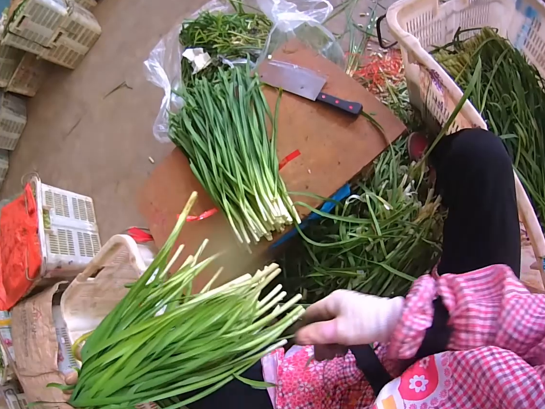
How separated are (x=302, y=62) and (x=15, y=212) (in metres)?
1.494

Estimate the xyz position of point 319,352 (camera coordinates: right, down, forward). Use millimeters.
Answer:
(66, 190, 350)

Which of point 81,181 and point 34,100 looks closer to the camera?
point 81,181

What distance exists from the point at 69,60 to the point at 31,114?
0.935 m

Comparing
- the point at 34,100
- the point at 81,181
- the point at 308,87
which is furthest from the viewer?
the point at 34,100

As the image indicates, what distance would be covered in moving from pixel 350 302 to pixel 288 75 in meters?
0.523

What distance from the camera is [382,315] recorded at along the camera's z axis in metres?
0.294

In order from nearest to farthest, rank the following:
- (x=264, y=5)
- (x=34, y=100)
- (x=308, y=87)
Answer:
1. (x=308, y=87)
2. (x=264, y=5)
3. (x=34, y=100)

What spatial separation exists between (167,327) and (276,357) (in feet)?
0.804

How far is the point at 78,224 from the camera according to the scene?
1.181m

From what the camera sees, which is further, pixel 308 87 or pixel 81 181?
pixel 81 181

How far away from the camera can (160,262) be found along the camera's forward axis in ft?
1.053

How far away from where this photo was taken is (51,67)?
1.882 metres

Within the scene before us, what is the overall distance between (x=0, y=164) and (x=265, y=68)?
3.400 metres

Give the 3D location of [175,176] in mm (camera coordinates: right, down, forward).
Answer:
(-248, -74, 735)

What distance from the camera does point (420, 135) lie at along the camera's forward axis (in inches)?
30.08

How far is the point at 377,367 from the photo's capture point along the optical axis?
1.200 ft

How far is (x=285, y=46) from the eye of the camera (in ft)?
2.173

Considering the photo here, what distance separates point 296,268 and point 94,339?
483mm

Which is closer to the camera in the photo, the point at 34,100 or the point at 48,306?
the point at 48,306

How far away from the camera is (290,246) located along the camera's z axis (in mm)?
711

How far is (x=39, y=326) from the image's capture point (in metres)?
0.845

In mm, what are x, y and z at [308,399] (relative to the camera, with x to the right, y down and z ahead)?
(67, 303, 394)
